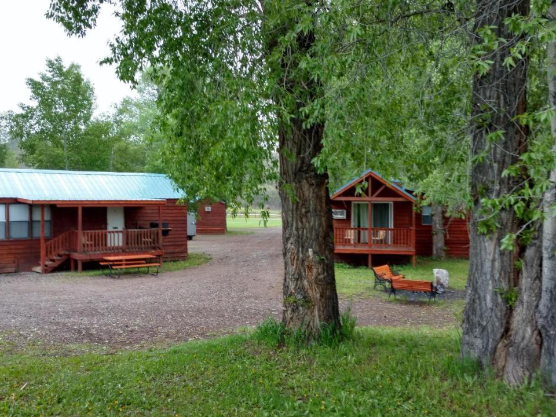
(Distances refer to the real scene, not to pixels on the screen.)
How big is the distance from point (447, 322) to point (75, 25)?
30.1 feet

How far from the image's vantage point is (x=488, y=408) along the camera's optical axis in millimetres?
4517

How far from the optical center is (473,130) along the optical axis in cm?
538

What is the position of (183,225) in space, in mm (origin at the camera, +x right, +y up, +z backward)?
(-4298, -774, -21836)

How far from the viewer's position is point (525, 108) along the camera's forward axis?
5.36 m

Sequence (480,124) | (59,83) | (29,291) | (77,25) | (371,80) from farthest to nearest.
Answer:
(59,83)
(29,291)
(77,25)
(371,80)
(480,124)

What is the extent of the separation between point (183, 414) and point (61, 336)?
15.8 feet

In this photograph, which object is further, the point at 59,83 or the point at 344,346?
the point at 59,83

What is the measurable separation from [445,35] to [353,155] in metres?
1.81

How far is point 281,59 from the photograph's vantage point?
21.8 feet

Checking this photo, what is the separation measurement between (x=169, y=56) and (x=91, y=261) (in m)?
13.5

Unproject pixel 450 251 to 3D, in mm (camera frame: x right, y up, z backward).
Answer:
(7804, -1932, -22277)

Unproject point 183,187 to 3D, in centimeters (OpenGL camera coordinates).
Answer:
(-179, 39, -915)

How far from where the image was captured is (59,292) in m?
13.5

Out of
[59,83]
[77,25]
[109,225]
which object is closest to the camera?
[77,25]

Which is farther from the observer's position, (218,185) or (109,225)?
(109,225)

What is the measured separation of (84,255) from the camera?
17396 millimetres

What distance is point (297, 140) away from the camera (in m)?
6.85

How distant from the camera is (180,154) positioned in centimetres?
768

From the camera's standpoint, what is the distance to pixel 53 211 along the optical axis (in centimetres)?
1851

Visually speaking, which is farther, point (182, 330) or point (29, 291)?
point (29, 291)

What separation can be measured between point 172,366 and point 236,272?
457 inches

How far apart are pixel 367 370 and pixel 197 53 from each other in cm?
513
